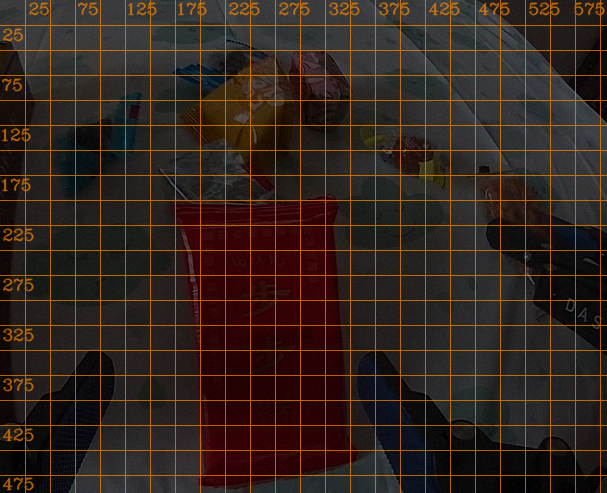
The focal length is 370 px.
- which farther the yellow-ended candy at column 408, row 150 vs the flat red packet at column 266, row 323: The yellow-ended candy
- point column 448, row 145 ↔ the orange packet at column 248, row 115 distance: 15.4 cm
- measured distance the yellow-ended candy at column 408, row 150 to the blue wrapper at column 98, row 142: 16.7 cm
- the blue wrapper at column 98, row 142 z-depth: 15.5 cm
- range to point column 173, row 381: 13.3 cm
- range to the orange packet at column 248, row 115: 17.7 cm
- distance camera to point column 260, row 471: 11.5 cm
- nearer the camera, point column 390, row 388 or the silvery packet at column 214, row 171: Point column 390, row 388
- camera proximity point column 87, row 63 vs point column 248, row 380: Point column 248, row 380
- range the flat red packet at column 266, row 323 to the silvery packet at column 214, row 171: 7.2 cm
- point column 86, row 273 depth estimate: 14.5 cm
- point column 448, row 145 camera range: 25.0 cm
